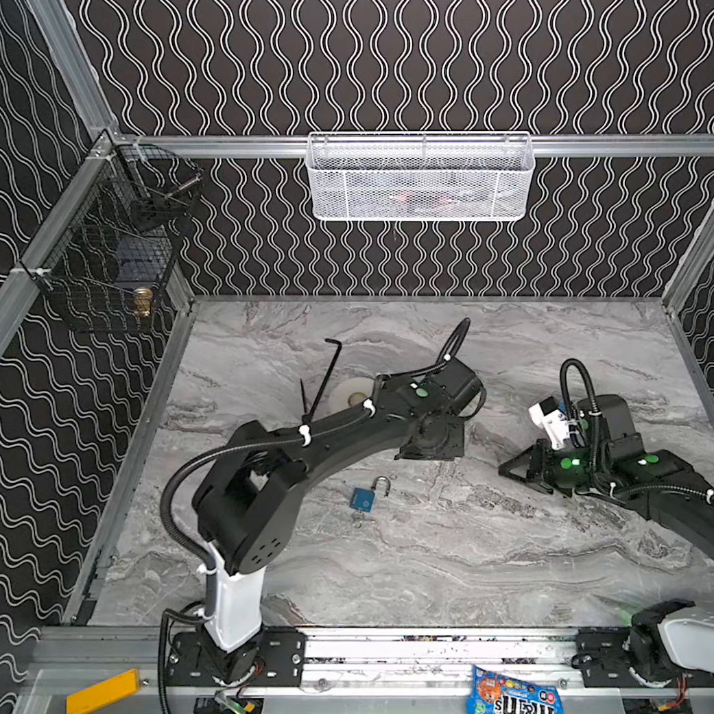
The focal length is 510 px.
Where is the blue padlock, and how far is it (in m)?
(361, 498), 0.909 m
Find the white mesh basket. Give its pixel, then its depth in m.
(463, 182), 0.958 m
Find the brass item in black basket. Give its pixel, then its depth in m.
(140, 294), 0.824 m
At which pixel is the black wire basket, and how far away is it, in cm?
(116, 258), 92.5 cm
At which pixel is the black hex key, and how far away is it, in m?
(331, 365), 1.098 m
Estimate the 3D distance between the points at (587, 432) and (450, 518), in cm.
31.9
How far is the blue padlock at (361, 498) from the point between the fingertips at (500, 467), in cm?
25.5
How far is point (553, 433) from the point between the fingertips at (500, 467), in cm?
10.9
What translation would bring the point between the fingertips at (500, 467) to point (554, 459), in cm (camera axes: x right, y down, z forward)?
6.2, -3.1, -8.7
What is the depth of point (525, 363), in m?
1.11
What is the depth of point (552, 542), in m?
0.87
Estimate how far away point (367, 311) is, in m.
1.20
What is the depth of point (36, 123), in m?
0.77
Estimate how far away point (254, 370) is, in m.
1.10
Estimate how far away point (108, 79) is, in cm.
87.0
